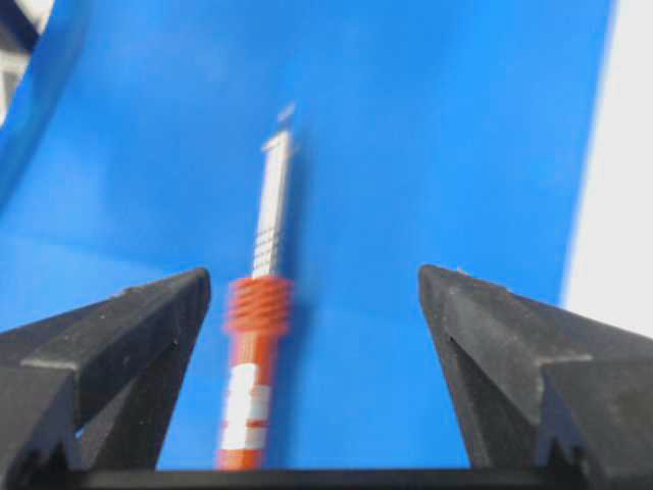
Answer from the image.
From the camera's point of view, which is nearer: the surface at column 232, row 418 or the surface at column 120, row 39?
The surface at column 232, row 418.
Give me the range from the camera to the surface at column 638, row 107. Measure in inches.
11.5 inches.
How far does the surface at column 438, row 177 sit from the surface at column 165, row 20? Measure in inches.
6.4 inches.
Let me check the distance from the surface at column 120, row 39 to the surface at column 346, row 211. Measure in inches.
6.0 inches.
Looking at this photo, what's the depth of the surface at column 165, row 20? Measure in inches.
13.4 inches.
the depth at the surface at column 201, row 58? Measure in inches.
13.0 inches.
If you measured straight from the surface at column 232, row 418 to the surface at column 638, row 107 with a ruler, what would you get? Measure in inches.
8.7 inches.
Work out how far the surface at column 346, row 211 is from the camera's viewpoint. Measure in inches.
11.7 inches.
